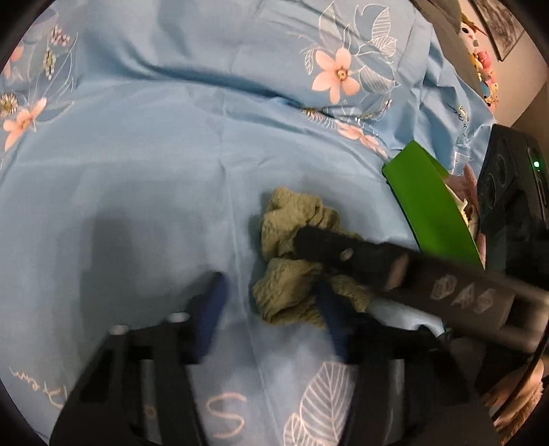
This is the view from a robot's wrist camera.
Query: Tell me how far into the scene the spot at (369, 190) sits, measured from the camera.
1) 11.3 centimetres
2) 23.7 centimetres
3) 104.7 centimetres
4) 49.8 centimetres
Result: 2
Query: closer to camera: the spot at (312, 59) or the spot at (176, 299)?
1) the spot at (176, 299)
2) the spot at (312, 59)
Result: 1
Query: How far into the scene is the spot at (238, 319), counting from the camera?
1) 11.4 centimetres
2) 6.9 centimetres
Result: 1
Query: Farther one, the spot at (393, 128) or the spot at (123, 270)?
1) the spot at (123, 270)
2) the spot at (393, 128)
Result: 2
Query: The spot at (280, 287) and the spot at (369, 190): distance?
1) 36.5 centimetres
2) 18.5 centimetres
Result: 2
